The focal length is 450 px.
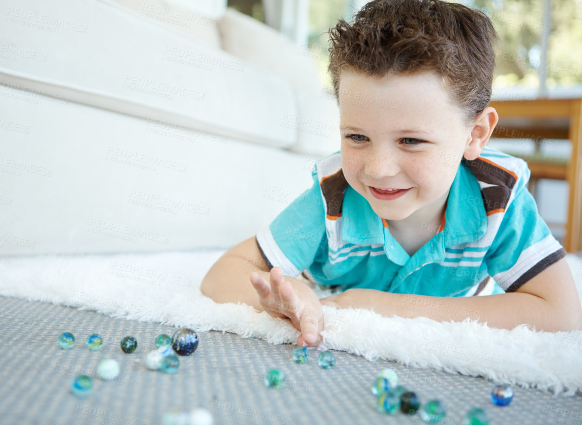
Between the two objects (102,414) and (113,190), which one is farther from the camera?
(113,190)

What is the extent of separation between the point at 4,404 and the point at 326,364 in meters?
0.33

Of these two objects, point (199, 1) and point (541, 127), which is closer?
point (541, 127)

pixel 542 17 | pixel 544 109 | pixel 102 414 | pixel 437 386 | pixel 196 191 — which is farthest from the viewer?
pixel 542 17

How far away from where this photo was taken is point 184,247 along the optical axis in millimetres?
1371

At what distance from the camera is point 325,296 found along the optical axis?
99cm

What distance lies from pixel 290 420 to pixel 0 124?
0.87 meters

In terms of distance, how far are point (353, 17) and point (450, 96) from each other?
253 mm

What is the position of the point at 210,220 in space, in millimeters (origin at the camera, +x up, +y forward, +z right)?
(-24, 1381, -244)

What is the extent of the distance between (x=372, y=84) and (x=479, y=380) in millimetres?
437

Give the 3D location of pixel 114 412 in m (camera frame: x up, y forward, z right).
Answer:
(-0.17, 0.39, -0.15)

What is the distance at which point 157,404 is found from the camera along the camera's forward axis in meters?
0.41

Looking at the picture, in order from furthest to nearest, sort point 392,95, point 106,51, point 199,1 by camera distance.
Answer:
point 199,1 > point 106,51 > point 392,95

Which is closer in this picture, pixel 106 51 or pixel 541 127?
pixel 106 51

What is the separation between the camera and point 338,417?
1.36ft

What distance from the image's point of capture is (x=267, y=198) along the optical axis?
5.21ft

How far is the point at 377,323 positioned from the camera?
0.65 meters

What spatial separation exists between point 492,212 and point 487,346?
0.94 feet

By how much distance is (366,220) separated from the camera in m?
0.84

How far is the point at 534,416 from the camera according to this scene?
17.8 inches

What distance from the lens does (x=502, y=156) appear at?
0.86 m

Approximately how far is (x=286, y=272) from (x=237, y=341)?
0.84 ft

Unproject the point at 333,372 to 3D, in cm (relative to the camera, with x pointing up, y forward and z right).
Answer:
(-19, 54, 5)
